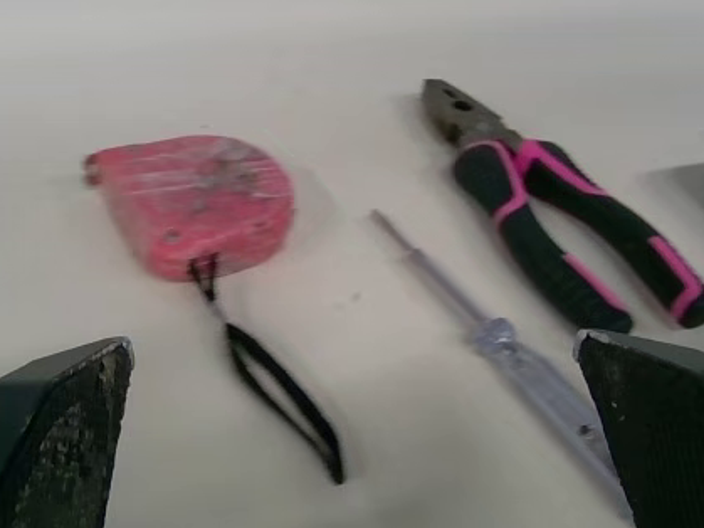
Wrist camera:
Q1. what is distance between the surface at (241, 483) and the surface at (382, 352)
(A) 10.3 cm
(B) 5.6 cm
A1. (B)

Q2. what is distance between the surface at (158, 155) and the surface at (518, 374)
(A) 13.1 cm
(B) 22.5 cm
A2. (A)

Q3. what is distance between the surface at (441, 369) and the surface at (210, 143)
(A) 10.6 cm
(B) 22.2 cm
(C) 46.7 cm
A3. (A)

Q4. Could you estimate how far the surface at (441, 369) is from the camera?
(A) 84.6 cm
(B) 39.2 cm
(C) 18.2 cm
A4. (C)

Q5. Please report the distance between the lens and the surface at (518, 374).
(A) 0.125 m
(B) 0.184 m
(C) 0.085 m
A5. (B)

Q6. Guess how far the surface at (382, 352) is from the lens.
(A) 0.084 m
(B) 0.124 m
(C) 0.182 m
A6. (C)

